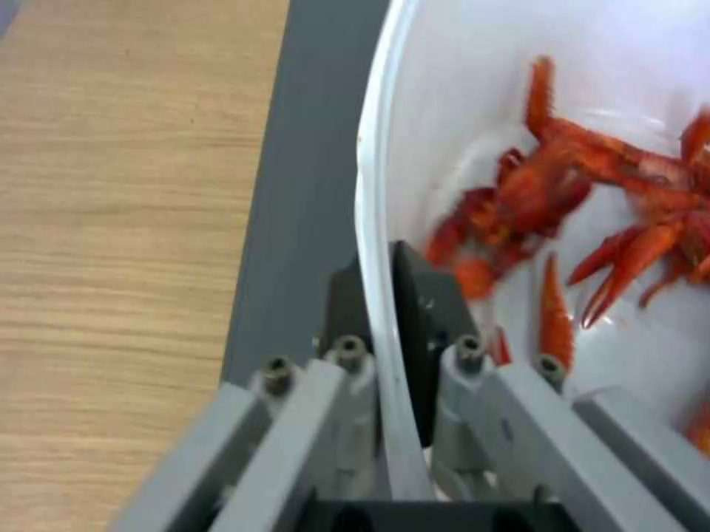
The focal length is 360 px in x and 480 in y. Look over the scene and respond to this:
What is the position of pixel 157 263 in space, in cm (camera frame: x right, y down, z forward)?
(-11.7, -0.1, 21.1)

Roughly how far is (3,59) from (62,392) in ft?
0.750

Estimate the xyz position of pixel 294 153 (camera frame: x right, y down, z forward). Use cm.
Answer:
(-3.9, -5.5, 23.3)

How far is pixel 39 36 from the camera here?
0.935 ft

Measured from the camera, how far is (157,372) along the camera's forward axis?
189mm

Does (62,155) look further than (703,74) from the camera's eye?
Yes

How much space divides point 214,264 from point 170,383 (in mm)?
55

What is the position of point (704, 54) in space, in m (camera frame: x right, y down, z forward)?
(0.185, -0.084, 0.188)

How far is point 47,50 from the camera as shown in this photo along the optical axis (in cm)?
27.9

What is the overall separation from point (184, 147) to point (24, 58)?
0.161m

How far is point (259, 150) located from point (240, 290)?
0.077 meters

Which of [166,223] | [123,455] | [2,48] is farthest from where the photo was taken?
[2,48]

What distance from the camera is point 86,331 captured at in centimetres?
19.8

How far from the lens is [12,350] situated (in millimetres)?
195

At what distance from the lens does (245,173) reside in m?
0.232

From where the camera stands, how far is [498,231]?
18.9 cm

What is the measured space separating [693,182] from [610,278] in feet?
0.189

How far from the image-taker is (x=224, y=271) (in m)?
0.208

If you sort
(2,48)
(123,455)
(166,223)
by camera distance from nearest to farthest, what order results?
(123,455) → (166,223) → (2,48)

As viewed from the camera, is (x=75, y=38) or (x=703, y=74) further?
(x=75, y=38)

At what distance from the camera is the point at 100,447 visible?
176 millimetres

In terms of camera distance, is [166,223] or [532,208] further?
[166,223]
